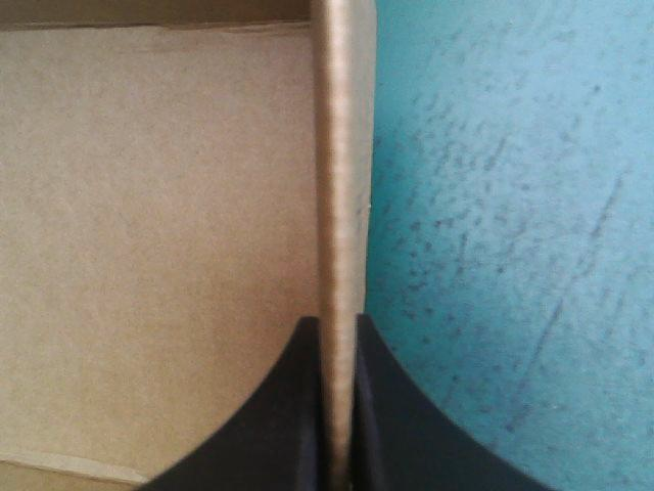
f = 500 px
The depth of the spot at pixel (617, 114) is 0.204 m.
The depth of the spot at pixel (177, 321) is 0.181 m.
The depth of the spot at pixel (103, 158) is 0.178 m.
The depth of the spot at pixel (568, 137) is 0.208 m.
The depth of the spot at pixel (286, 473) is 0.062 m.
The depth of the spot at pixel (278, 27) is 0.163 m.
